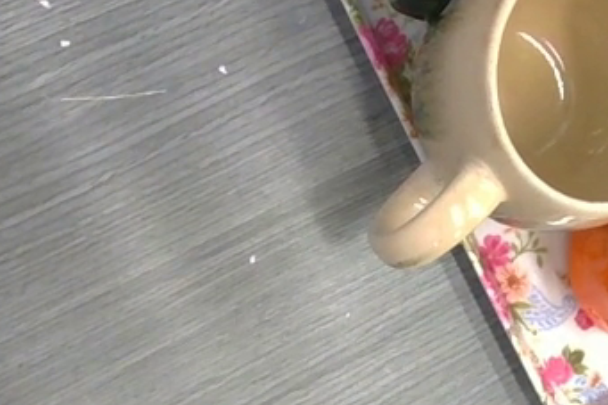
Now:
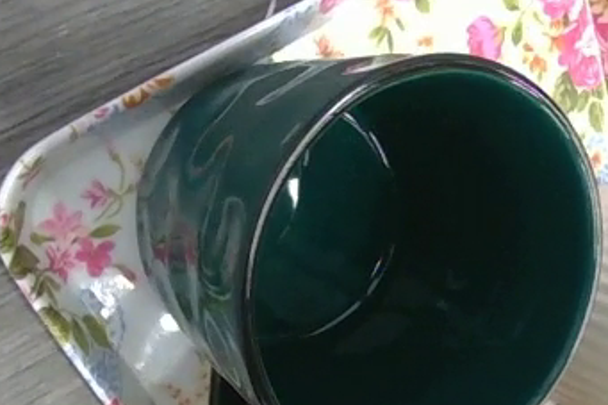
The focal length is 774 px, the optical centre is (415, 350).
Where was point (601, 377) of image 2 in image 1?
out of view
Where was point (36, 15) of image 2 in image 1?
out of view
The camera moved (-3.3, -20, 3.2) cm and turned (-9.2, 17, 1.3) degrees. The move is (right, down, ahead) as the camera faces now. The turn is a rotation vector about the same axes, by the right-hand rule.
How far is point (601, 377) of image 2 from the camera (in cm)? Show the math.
In image 1: out of view, so can't triangulate
Depth ≈ 24.2 cm
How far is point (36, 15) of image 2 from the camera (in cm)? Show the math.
In image 1: out of view, so can't triangulate
Depth ≈ 17.8 cm
